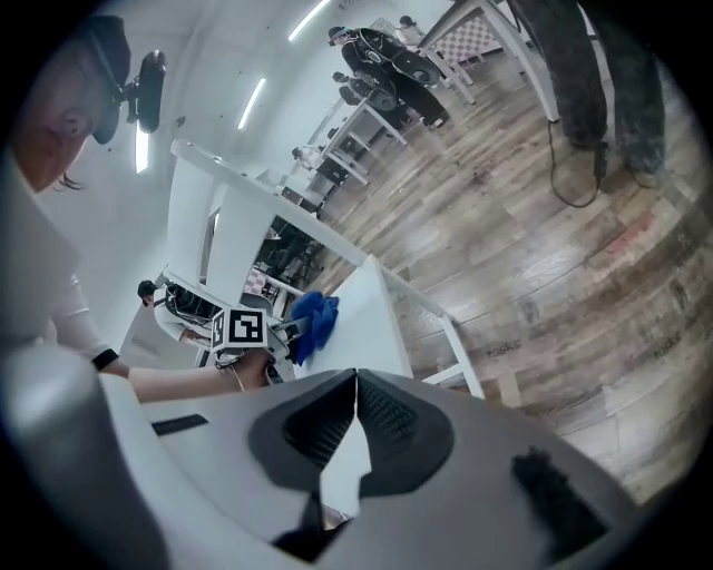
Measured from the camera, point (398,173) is 155.6 centimeters away.
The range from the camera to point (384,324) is 22.3 centimeters.
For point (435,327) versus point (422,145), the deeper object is point (422,145).
